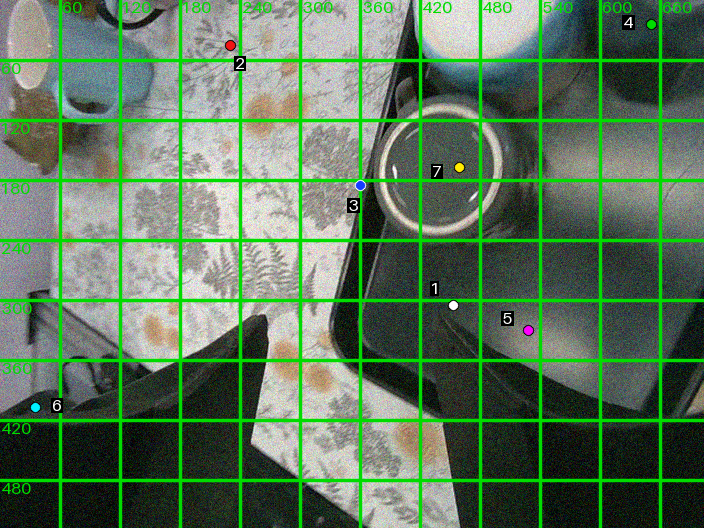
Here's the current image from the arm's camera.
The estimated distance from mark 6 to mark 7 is 50.6 cm.
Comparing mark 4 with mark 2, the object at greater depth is mark 2.
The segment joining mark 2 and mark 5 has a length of 37.6 cm.
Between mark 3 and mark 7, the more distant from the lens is mark 3.
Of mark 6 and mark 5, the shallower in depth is mark 5.
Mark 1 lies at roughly 33.0 cm from the camera.
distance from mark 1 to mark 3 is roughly 12.5 cm
